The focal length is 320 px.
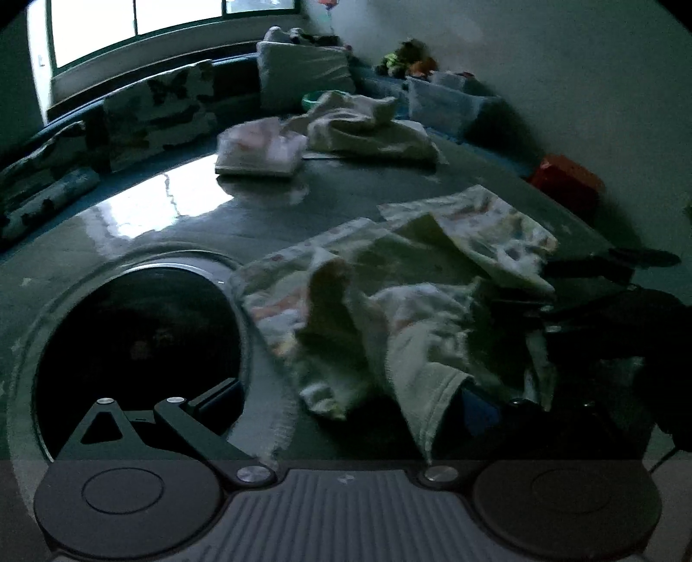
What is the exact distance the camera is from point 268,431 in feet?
0.650

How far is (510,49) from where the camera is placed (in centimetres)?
106.3

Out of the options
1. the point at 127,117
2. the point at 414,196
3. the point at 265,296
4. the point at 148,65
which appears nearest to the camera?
the point at 265,296

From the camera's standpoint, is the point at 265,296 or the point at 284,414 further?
the point at 265,296

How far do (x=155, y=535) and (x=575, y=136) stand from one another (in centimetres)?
171.2

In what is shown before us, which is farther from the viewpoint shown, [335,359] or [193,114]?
[193,114]

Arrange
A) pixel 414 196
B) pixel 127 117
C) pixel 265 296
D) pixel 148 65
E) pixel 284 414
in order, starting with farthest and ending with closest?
pixel 148 65, pixel 127 117, pixel 414 196, pixel 265 296, pixel 284 414

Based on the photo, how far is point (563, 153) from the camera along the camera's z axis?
117.1 centimetres

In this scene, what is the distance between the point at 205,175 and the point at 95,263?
208mm

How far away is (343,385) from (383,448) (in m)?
0.050

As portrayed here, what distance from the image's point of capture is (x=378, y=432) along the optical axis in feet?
0.657

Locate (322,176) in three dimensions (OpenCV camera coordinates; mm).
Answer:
(-36, -173, 416)

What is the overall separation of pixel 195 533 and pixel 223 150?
0.467 m

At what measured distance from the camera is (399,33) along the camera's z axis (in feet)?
4.787

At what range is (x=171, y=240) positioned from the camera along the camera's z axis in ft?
1.053

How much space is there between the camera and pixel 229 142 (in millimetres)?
396

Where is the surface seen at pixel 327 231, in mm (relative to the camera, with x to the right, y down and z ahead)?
(-22, -74, 329)

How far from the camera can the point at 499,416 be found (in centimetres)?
9.1

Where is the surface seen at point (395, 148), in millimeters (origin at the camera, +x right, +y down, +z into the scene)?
(73, -237, 452)

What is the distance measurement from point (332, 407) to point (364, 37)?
2.400 metres

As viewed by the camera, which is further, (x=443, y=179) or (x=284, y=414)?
(x=443, y=179)

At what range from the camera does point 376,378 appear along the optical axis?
0.199 metres

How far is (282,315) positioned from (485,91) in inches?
66.65
